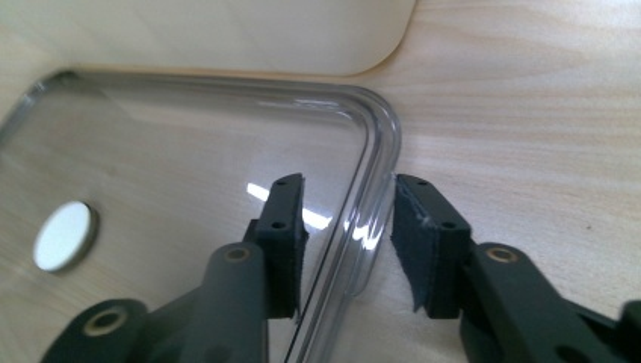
Quick one: depth of the disc at (64,235)?
[A] 16.5 centimeters [B] 7.6 centimeters [C] 78.5 centimeters [D] 36.0 centimeters
=> [A]
What depth would a depth sensor at the camera report for the spot at pixel (89,167)?
[A] 13.3 centimeters [B] 19.5 centimeters
=> [B]
Determine whether the spot at pixel (206,188) is positioned farther from the camera than the spot at pixel (564,55).
[A] Yes [B] No
=> [A]
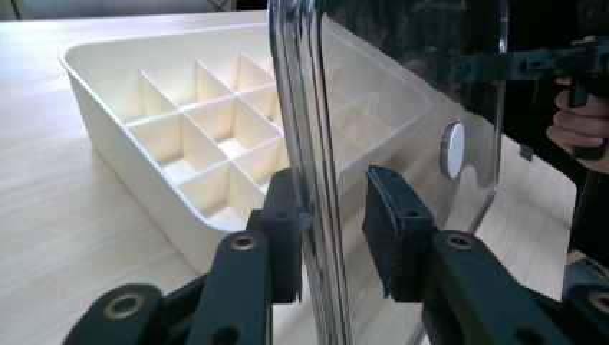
Quick one: depth of the tray at (108,94)?
[A] 10.2 centimeters [B] 16.4 centimeters [C] 6.4 centimeters [D] 26.1 centimeters
=> [D]
What depth would a depth sensor at the camera report for the lid at (402,74)?
[A] 12.4 centimeters [B] 17.5 centimeters
=> [B]
Determine whether the spot at pixel (206,214) is positioned farther from the camera than the spot at pixel (230,281).
[A] Yes [B] No
=> [A]
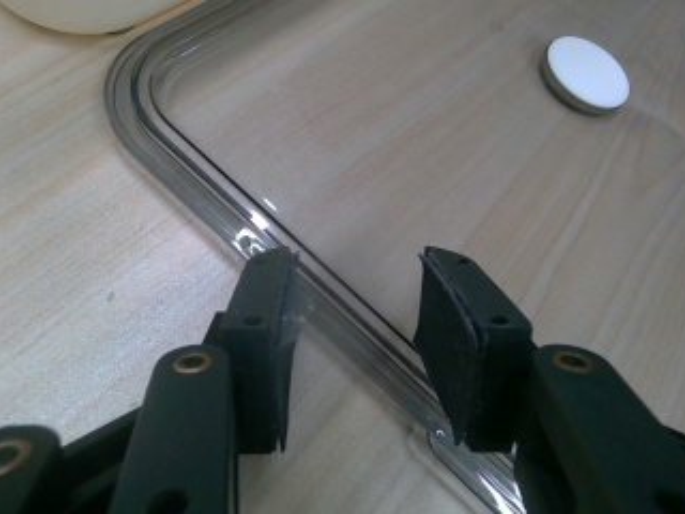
Quick one: depth of the disc at (585,71)?
[A] 18.3 centimeters [B] 35.7 centimeters
=> [A]
What depth would a depth sensor at the camera report for the spot at pixel (591,478)?
[A] 2.7 centimeters [B] 5.1 centimeters
=> [B]
Determine whether the spot at pixel (611,247) is positioned farther from the camera than the spot at pixel (110,172).
[A] No [B] Yes
=> [B]
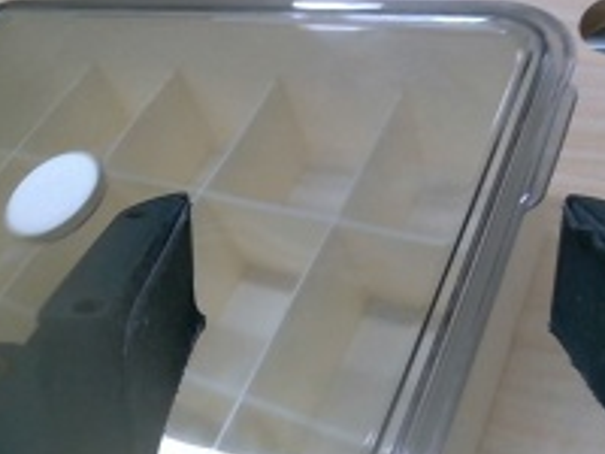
Quick one: depth of the spot at pixel (164,77)?
[A] 15.6 centimeters [B] 59.8 centimeters [C] 30.6 centimeters
=> [C]
What depth would a depth sensor at the camera report for the disc at (52,195)?
[A] 2.4 centimeters [B] 10.4 centimeters [C] 21.8 centimeters [D] 5.0 centimeters
=> [C]
